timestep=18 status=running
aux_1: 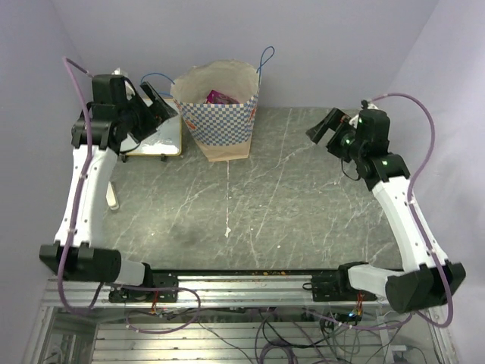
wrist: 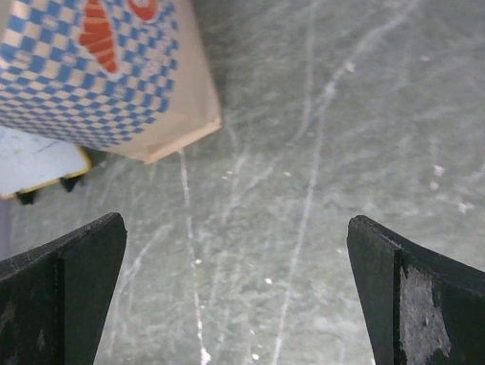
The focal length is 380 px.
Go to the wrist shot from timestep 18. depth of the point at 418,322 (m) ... 0.087
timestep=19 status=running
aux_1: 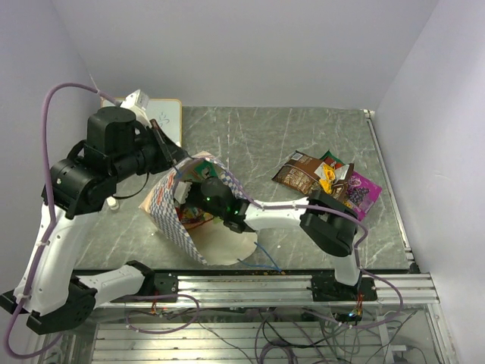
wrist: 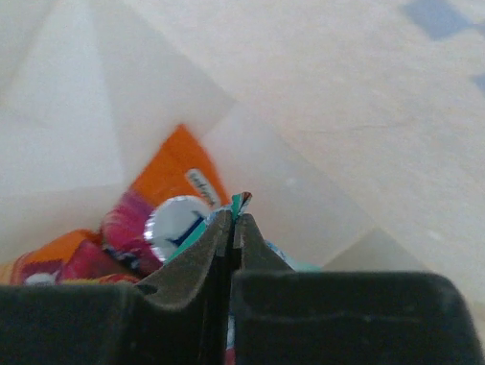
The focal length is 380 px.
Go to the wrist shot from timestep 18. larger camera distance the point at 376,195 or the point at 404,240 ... point at 376,195
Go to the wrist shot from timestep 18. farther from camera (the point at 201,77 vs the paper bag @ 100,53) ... point at 201,77
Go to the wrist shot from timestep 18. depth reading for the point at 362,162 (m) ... 0.405
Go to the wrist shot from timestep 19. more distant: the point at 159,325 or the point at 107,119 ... point at 107,119
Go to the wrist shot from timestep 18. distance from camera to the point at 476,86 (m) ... 0.349
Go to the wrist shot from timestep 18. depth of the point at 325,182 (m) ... 0.427
